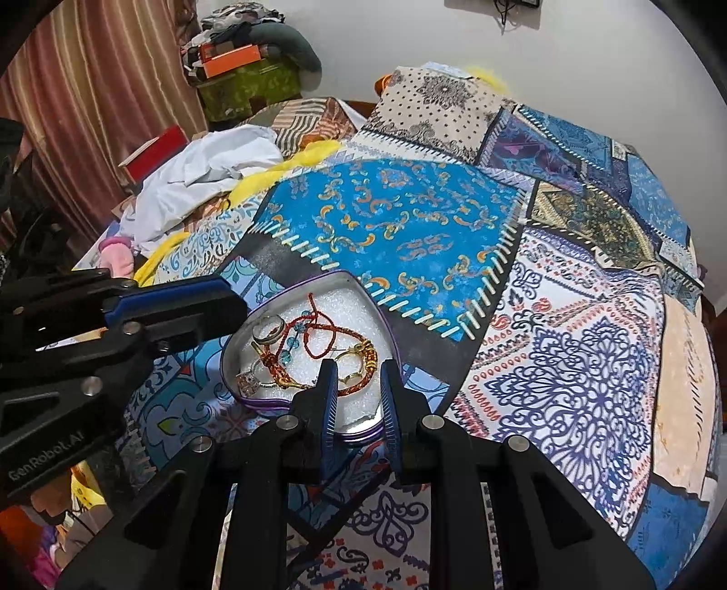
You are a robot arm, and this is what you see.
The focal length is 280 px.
Ranking the spot at pixel (161,101) and the spot at pixel (201,366) by depth, the farther comes out as the spot at pixel (161,101).
Going straight from the spot at pixel (247,390) to the spot at pixel (569,452) covers 172 mm.
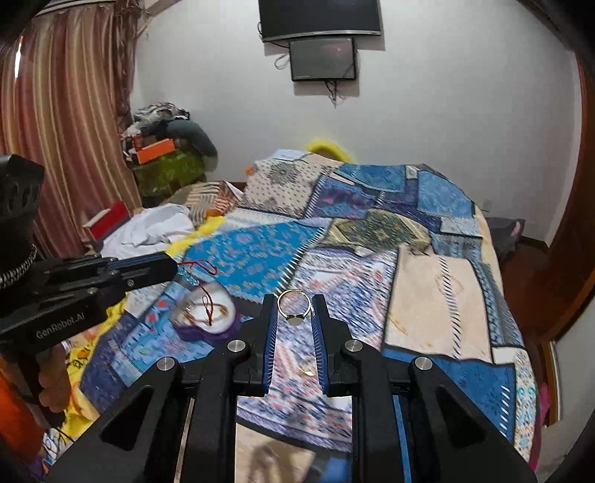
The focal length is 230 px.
Ranking the spot at pixel (210,97) and the spot at pixel (147,347) by depth, the farther comes out as the spot at pixel (210,97).
Going straight from the spot at pixel (403,351) to the spot at pixel (222,190) covers 1079 mm.
